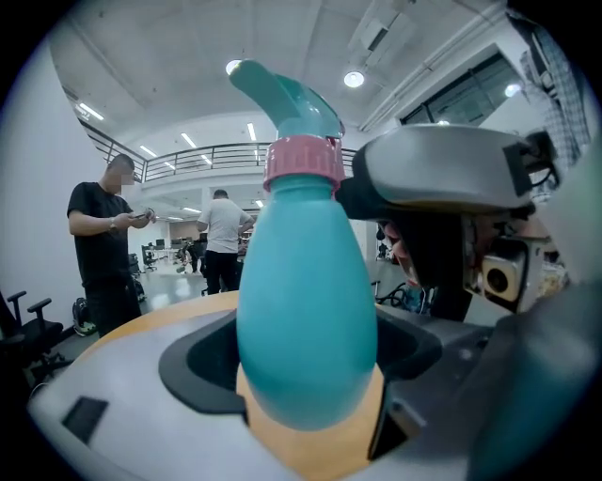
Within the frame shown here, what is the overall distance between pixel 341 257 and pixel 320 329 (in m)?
0.029

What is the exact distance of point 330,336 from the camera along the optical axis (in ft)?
0.159

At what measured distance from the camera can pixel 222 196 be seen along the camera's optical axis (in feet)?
4.819

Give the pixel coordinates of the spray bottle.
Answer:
(306, 309)

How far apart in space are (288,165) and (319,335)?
71mm

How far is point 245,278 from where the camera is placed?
6.2cm

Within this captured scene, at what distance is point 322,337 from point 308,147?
0.080m

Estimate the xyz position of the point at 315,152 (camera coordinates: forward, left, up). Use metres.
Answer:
(0.058, -0.006, 0.040)

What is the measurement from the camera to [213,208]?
133.3 centimetres

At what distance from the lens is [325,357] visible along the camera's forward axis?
0.046 m

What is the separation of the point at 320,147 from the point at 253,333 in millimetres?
88

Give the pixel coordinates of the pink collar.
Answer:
(304, 169)

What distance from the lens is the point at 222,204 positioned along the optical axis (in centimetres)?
136.5

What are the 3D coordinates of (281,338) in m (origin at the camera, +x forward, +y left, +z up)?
(0.049, 0.008, -0.039)

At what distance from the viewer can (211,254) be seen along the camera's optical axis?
1367mm

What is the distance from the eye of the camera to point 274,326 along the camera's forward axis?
0.050 meters
